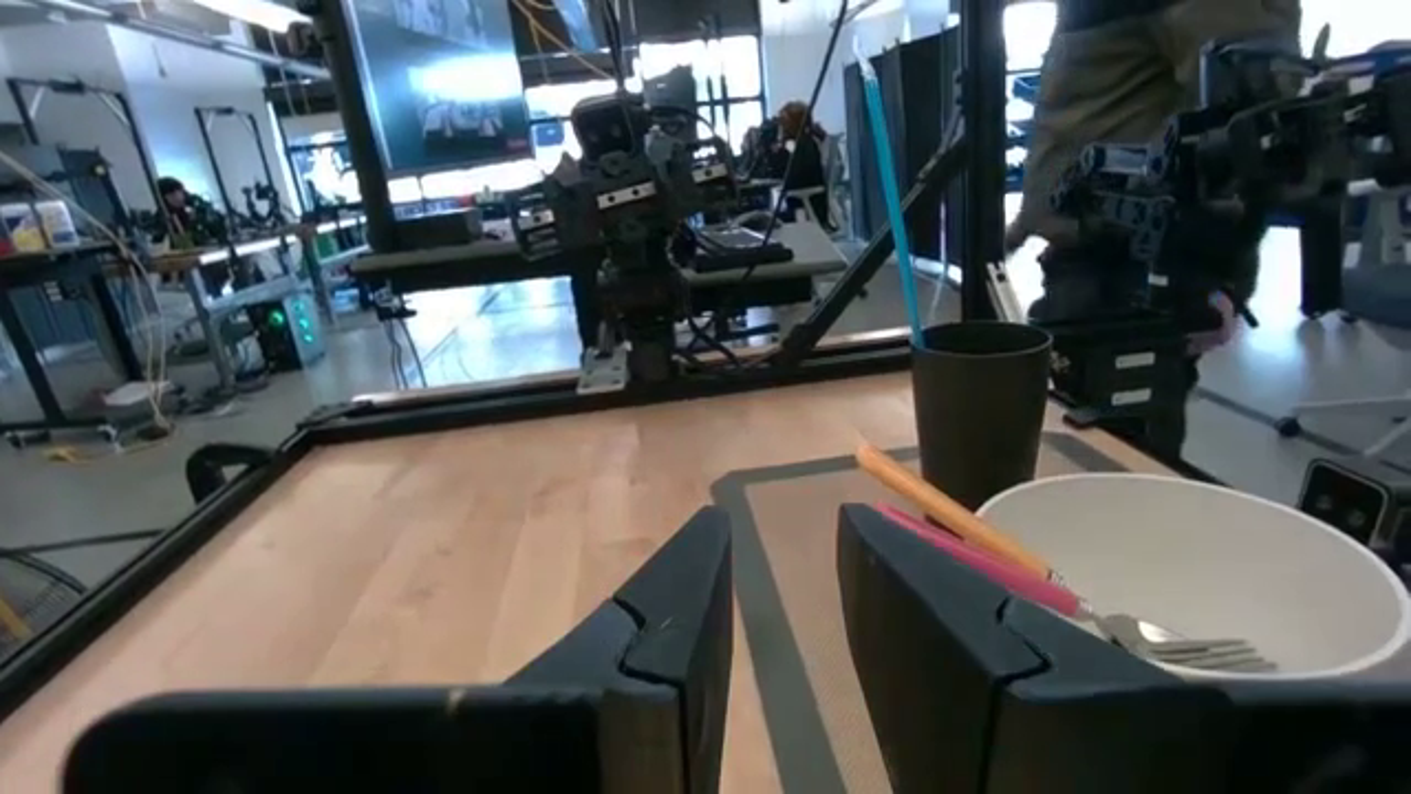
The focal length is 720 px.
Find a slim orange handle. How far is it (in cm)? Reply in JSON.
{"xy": [894, 475], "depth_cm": 30.7}
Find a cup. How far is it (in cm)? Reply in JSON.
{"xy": [982, 360], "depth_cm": 37.1}
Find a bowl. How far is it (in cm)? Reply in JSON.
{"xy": [1182, 552], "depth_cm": 34.2}
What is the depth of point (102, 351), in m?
4.365
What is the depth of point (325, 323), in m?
5.330
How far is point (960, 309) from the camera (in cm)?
78.4
